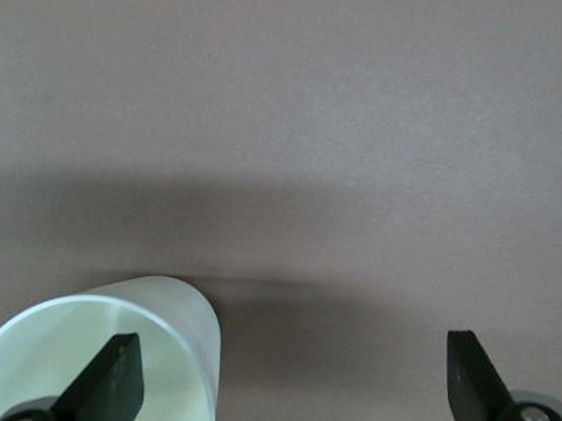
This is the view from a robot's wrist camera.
Prompt: In the wrist cam view, is the white cup up or down from where the gripper points, and by how much?
Response: 0.010 m down

Prompt: How far do I shift left or right to line up with the white cup?
Response: 0.087 m to the left

Prompt: How far ahead, along the approach direction, is the white cup from the gripper fingers?
Response: 0.014 m

